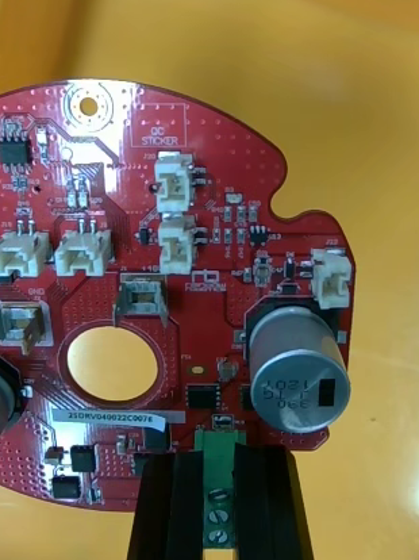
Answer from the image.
The 3D distance between the surface at (352, 27) and the circuit board at (222, 200) comes to 17 cm.
The depth offset of the surface at (352, 27) relative to the circuit board at (222, 200) is 13 cm.
The surface at (181, 234) is at a depth of 9 cm.
The Euclidean distance from the surface at (57, 112) to the surface at (369, 156) measures 18 cm.
Comparing the surface at (196, 319) and the surface at (342, 167), the more distant object is the surface at (342, 167).
